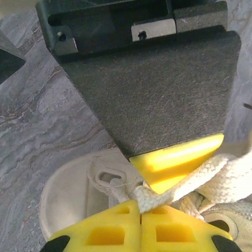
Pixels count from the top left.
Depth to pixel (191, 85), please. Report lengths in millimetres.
72
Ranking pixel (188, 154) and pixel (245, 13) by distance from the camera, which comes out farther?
pixel (245, 13)
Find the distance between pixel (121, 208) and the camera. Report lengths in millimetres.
82
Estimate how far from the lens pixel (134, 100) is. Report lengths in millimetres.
71
